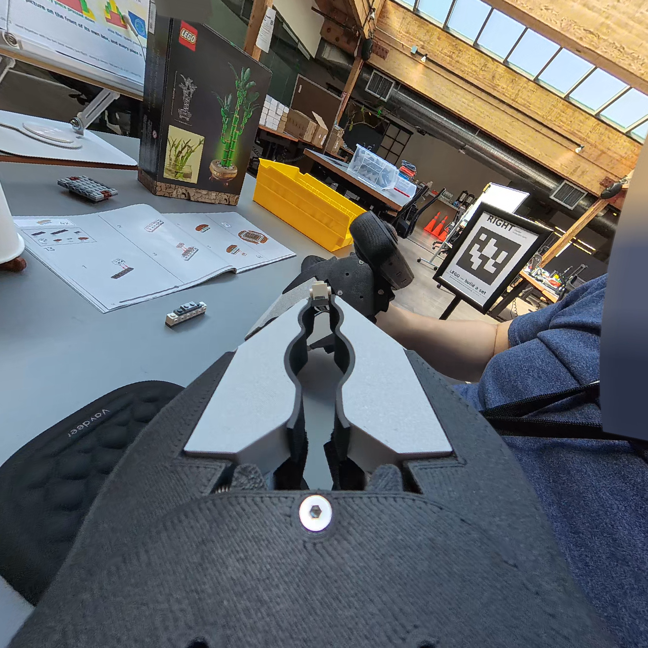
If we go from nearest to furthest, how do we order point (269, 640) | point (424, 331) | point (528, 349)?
1. point (269, 640)
2. point (528, 349)
3. point (424, 331)

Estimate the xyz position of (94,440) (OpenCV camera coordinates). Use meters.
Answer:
(-0.146, 0.074, 0.173)

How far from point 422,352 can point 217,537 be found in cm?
38.6

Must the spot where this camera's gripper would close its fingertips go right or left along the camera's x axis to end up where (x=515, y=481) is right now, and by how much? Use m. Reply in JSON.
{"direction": "right", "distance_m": 0.042}

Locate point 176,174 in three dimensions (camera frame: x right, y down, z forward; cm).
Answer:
(-27.5, -27.7, 50.4)

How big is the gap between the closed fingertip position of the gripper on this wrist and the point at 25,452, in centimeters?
19.2

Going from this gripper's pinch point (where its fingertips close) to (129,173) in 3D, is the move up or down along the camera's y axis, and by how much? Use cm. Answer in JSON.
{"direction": "up", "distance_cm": 27.5}

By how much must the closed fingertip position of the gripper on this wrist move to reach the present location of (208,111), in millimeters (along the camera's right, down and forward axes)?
(-203, -358, 324)

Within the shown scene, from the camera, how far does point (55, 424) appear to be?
0.184 m

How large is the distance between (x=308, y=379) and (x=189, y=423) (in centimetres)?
25.8

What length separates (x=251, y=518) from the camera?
0.162 feet

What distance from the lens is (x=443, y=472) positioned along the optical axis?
0.198ft

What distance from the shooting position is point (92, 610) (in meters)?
0.040

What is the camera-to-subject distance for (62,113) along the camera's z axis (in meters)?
2.441

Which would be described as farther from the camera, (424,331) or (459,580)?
(424,331)

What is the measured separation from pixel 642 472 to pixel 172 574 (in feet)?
0.779

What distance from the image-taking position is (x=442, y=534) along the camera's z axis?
0.047 metres

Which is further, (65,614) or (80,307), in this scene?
(80,307)

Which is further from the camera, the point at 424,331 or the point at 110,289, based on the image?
the point at 424,331

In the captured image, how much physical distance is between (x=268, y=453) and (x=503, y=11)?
5.200 metres

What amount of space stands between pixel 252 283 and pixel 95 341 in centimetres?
22.2

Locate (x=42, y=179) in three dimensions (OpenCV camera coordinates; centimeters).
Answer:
(-39.5, -20.3, 38.2)

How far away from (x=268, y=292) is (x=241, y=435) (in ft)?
1.240

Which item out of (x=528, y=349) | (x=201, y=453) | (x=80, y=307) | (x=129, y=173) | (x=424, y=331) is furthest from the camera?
(x=129, y=173)

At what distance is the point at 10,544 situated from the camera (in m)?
0.129

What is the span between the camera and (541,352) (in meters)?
0.266

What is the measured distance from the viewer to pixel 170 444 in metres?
0.066
